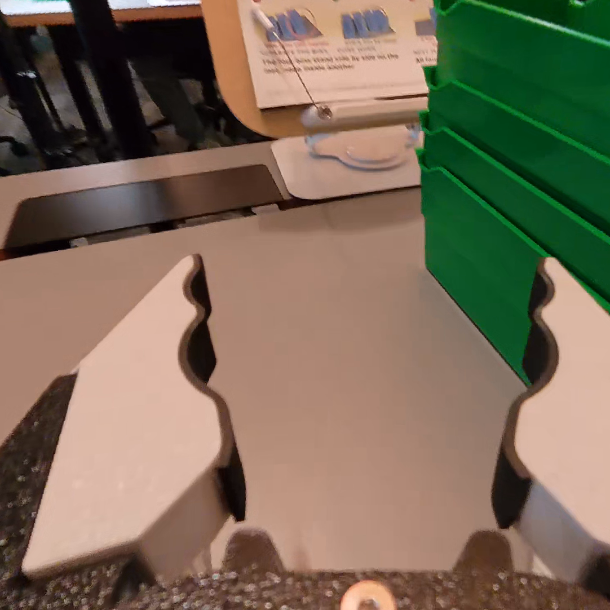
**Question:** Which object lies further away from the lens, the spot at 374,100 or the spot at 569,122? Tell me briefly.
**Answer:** The spot at 374,100, by depth.

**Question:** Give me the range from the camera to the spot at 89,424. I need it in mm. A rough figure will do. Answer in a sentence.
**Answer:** It's about 83 mm away.

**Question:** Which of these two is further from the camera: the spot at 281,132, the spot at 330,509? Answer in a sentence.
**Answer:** The spot at 281,132 is farther.

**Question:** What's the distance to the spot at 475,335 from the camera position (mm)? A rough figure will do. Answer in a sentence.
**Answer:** That's 315 mm.

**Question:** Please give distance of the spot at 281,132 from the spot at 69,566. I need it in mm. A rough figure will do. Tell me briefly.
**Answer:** Estimated: 374 mm.

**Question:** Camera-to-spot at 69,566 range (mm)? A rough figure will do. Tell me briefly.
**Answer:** About 64 mm from the camera.

